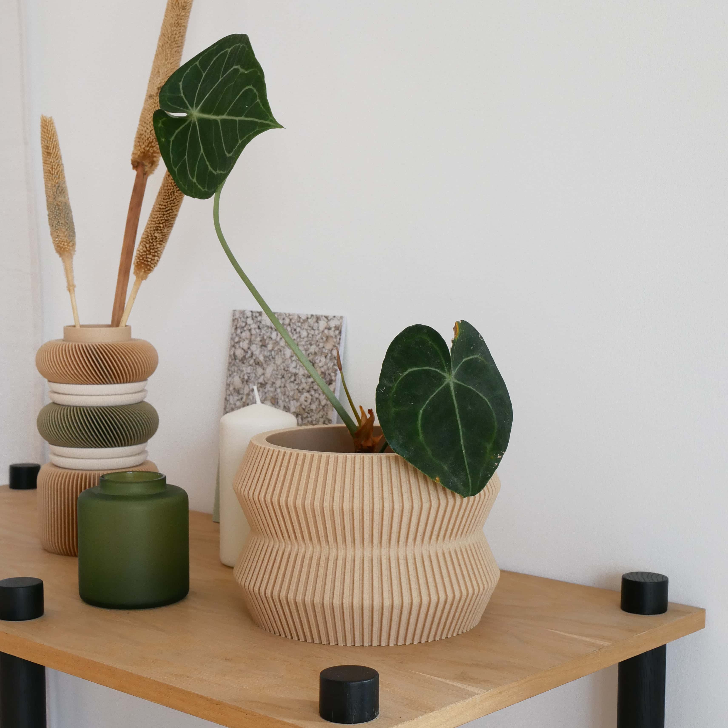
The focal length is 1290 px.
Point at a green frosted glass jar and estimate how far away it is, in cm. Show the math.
Location: (133, 541)
Opposite edges: (132, 608), (135, 471)
Size in pixels = sqrt((135 - 132)**2 + (608 - 471)**2) = 137 px
Actual size ~ 10.6 cm
Depth = focal length * actual size / size in pixels = 1290 * 10.6 / 137 = 99.8 cm
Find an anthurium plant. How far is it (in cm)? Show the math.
Location: (415, 362)
Opposite edges: (175, 70), (488, 478)
Size in pixels = sqrt((488 - 175)**2 + (478 - 70)**2) = 514 px
Actual size ~ 36.7 cm
Depth = focal length * actual size / size in pixels = 1290 * 36.7 / 514 = 92.1 cm
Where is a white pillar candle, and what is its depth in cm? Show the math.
Location: (230, 467)
Opposite edges: (223, 563), (256, 388)
Size in pixels = sqrt((256 - 223)**2 + (563 - 388)**2) = 178 px
Actual size ~ 15.5 cm
Depth = focal length * actual size / size in pixels = 1290 * 15.5 / 178 = 112.3 cm
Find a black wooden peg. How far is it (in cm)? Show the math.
Location: (349, 694)
Opposite edges: (319, 695), (378, 692)
Size in pixels = sqrt((378 - 319)**2 + (695 - 692)**2) = 59 px
Actual size ~ 3.7 cm
Depth = focal length * actual size / size in pixels = 1290 * 3.7 / 59 = 80.9 cm
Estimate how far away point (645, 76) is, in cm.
101.8
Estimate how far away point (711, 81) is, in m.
0.986
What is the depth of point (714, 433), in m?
0.997
